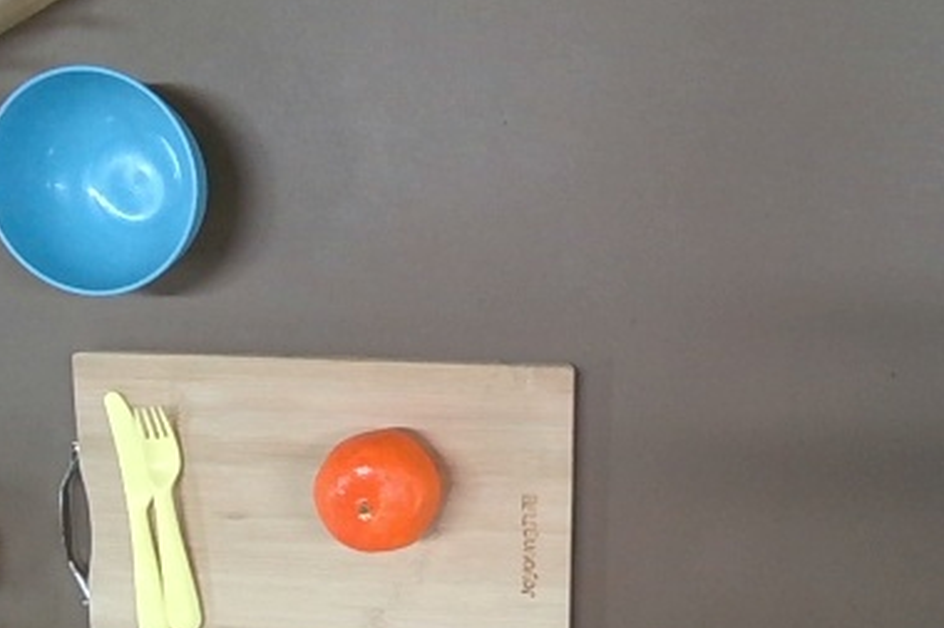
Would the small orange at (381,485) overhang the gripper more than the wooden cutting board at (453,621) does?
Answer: no
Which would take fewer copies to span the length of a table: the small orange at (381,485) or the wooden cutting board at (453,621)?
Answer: the wooden cutting board
